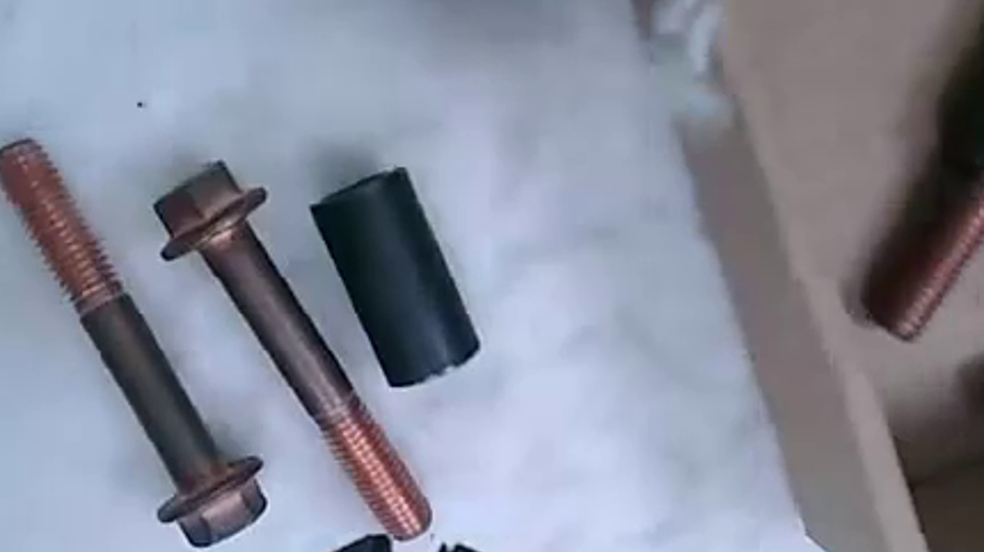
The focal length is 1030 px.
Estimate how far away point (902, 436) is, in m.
0.198
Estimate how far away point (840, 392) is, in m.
0.153
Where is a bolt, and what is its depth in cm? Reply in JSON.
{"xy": [218, 502], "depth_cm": 17.6}
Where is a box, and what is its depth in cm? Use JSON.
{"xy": [813, 5], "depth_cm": 17.8}
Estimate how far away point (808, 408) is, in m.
0.172
